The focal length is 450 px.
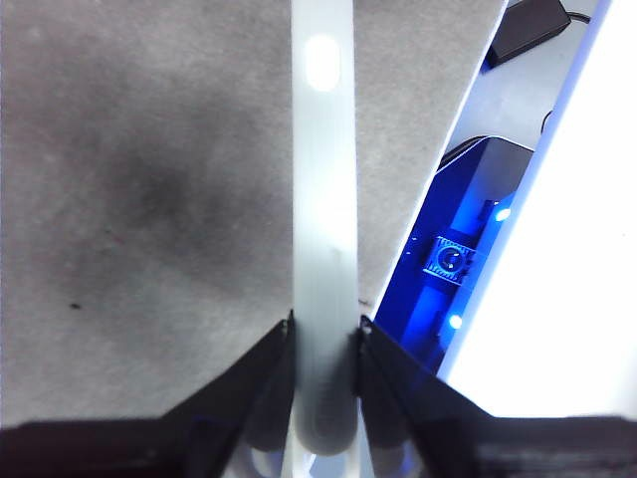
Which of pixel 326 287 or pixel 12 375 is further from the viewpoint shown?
pixel 12 375

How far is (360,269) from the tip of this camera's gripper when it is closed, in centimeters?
11.7

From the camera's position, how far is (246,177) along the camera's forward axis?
0.25 metres

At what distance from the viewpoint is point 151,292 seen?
0.25 meters

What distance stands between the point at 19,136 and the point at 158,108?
80 millimetres

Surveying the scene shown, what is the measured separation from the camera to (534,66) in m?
1.02

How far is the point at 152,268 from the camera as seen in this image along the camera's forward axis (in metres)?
0.25

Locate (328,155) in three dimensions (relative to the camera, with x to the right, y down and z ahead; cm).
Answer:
(0.1, -2.2, 11.8)

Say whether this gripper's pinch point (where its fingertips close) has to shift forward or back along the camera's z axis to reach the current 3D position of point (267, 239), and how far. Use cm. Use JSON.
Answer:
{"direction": "forward", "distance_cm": 11.6}

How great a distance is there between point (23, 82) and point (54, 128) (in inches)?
1.31

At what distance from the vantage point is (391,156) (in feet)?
0.82

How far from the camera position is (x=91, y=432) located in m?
0.06

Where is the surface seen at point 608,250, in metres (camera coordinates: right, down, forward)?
(0.154, 0.006, 0.248)

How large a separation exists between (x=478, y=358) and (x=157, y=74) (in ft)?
0.77

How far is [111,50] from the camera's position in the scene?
25.5 cm

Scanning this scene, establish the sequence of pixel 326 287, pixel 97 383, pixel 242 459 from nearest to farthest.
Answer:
1. pixel 242 459
2. pixel 326 287
3. pixel 97 383

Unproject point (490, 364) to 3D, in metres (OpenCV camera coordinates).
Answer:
(0.088, 0.067, 0.243)

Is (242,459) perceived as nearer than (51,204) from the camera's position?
Yes

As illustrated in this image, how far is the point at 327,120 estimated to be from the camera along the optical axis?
0.12 meters

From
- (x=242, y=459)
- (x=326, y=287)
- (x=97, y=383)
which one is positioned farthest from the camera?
(x=97, y=383)

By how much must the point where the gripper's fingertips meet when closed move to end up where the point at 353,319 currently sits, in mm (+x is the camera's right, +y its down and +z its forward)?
(7, -6, -15)

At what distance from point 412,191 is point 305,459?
16.5 centimetres

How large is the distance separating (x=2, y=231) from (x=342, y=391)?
0.23 m

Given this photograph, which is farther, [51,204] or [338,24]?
[51,204]

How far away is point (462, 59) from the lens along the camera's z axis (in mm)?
250

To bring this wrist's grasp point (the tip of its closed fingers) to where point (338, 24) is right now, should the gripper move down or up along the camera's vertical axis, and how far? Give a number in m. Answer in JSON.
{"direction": "up", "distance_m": 0.083}

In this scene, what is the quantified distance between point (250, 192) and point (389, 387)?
178 millimetres
